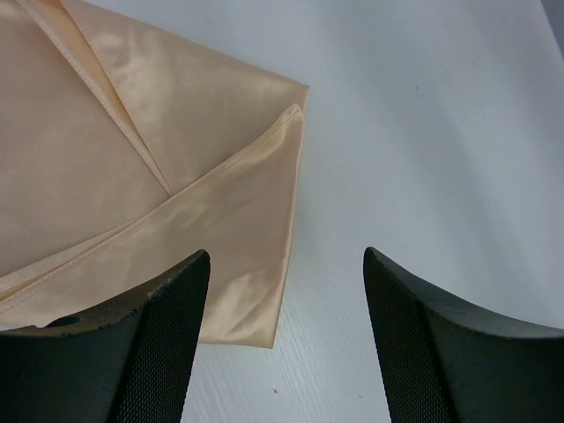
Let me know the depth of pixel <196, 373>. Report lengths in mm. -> The distance between the lens and pixel <196, 373> is 267 mm.
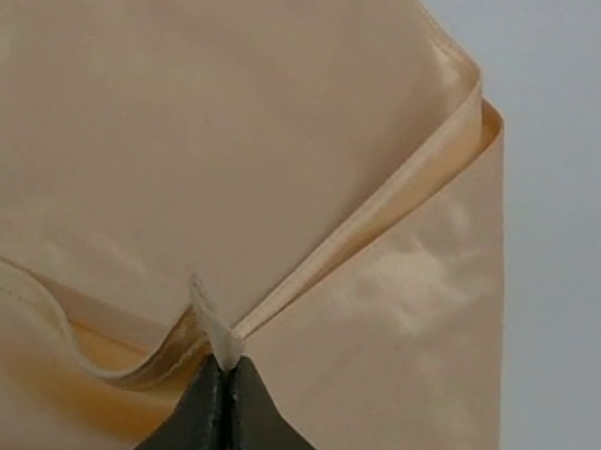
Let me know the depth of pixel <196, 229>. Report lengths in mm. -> The distance between the lens and pixel <196, 229> is 283 mm.
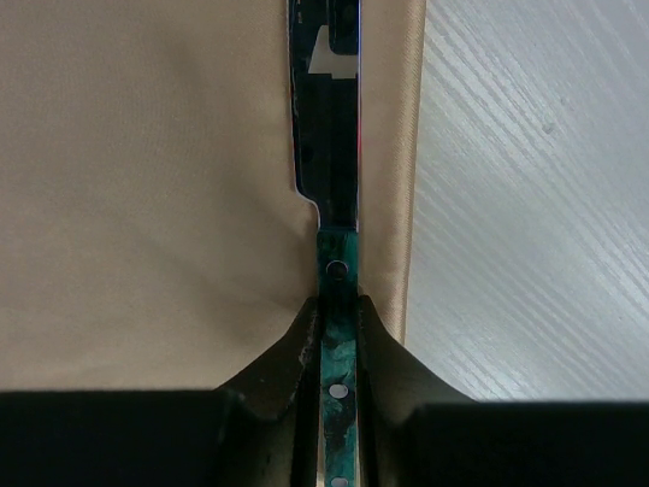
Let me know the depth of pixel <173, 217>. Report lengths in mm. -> The distance between the lens and pixel <173, 217> is 137 mm.
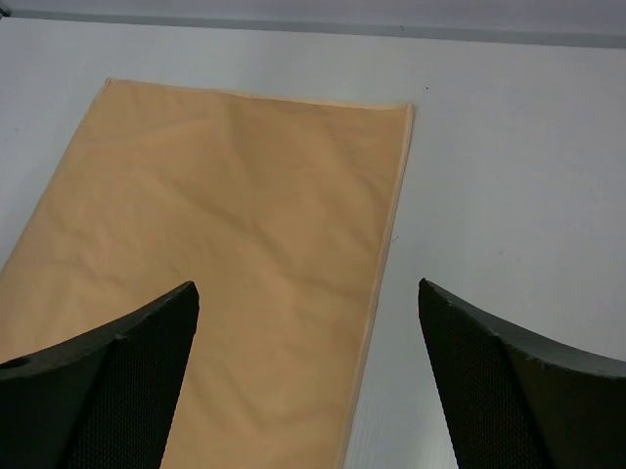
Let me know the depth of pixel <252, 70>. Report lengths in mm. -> The distance between the lens and pixel <252, 70> is 535 mm.
